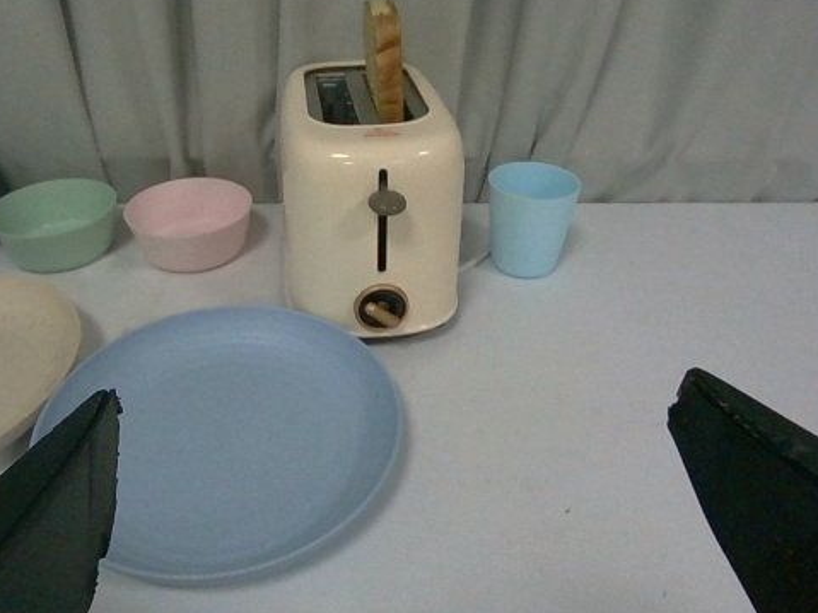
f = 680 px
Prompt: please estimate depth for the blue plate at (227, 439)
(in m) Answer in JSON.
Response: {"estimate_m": 0.430}

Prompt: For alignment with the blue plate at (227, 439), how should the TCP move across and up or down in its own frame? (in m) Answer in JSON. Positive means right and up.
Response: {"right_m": -0.064, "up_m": -0.254}

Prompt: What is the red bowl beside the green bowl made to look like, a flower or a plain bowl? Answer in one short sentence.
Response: The bowl beside the green one is pink, not red, and it looks like a plain bowl.

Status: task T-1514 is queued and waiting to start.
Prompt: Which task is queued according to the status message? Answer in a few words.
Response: Task T-1514

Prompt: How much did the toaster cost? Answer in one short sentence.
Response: I can't tell the toaster's price from a photo.

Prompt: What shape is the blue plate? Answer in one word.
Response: Round

